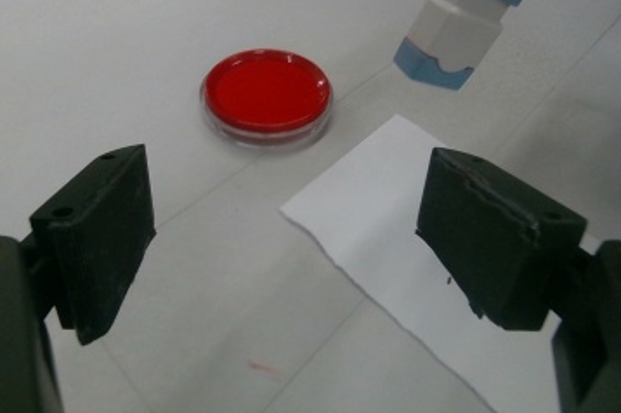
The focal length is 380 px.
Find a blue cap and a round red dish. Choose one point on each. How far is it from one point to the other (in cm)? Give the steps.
Blue cap: at (417, 61), depth ≈ 12.8 cm
Round red dish: at (266, 94), depth ≈ 22.5 cm
Offset in the image plane ≈ 5.3 cm
Depth offset = 22.5 − 12.8 = 9.7 cm
Distance = √(offset in the image plane² + depth offset²) = √(5.3² + 9.7²) = 11.1 cm
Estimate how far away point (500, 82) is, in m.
0.256
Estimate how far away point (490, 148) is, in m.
0.220
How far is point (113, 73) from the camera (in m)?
0.254
